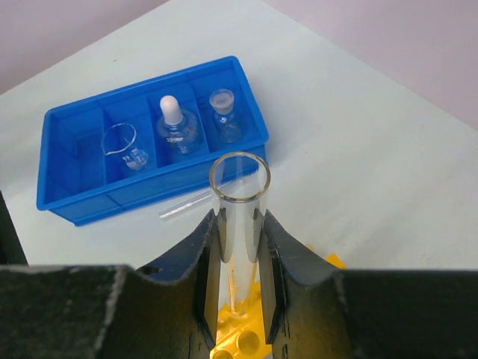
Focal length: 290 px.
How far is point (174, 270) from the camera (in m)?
0.074
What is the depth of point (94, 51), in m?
0.725
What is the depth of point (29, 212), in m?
0.515
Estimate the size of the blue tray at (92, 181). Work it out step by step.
Actual size ≈ 35.3 cm
Opposite edges: (38, 175), (257, 108)
Size in pixels = √((257 - 38)² + (175 - 108)²) = 229 px
